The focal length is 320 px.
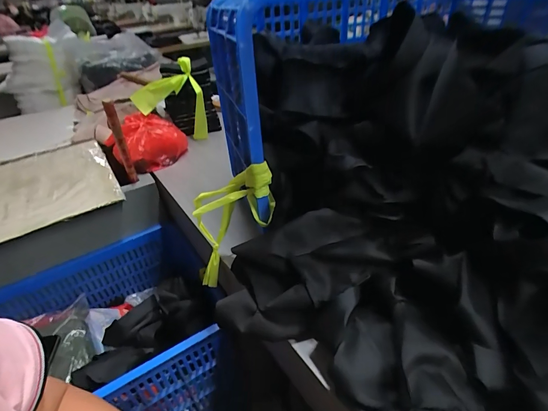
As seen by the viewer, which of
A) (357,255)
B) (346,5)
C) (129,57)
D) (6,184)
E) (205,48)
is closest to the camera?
(357,255)

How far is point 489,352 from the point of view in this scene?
344 mm

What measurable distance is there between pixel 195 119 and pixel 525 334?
949mm

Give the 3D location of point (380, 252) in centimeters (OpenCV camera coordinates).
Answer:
(14.3, 6.3, 42.5)

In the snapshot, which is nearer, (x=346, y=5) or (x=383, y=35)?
(x=383, y=35)

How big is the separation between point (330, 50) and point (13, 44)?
190.3 cm

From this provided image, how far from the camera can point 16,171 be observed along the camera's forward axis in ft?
2.997

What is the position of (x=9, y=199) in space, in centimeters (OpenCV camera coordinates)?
(-67.1, -1.5, 80.7)

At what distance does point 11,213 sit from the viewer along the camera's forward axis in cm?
75.6

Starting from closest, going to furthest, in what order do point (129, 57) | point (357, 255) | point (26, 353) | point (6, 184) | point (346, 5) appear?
1. point (26, 353)
2. point (357, 255)
3. point (346, 5)
4. point (6, 184)
5. point (129, 57)

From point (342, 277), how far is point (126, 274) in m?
0.711

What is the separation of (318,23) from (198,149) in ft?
1.682

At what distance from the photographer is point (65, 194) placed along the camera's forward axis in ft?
2.624

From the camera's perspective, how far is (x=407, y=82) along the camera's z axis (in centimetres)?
40.7

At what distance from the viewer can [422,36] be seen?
15.51 inches

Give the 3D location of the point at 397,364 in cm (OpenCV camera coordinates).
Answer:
(14.6, 18.9, 37.8)

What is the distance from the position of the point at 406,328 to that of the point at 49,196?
85.4 cm

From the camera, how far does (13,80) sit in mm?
1692

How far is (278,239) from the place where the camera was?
0.446 meters

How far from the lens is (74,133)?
113.9cm

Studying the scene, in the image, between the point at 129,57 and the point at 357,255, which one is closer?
the point at 357,255

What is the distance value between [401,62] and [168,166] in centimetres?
68.2

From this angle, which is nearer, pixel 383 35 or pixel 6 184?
pixel 383 35
